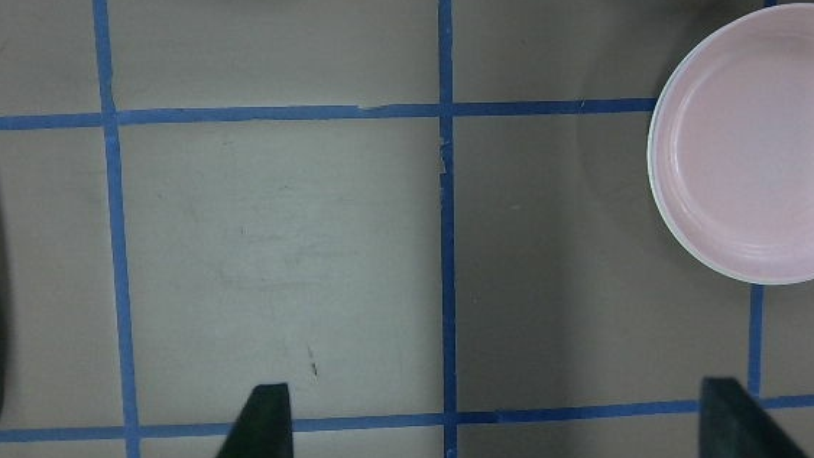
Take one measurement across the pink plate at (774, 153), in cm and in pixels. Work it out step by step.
True size ≈ 20.0 cm
Opposite edges: (772, 7), (772, 282)
Apparent size = 282 - 7 = 275 px
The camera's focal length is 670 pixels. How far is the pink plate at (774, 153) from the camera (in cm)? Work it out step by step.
Depth = focal length · true size / apparent size = 670 · 20.0 / 275 = 48.7 cm
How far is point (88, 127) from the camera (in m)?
0.481
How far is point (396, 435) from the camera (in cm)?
52.1
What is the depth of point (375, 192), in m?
0.497
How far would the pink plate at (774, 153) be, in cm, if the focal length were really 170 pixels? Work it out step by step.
Depth = focal length · true size / apparent size = 170 · 20.0 / 275 = 12.4 cm
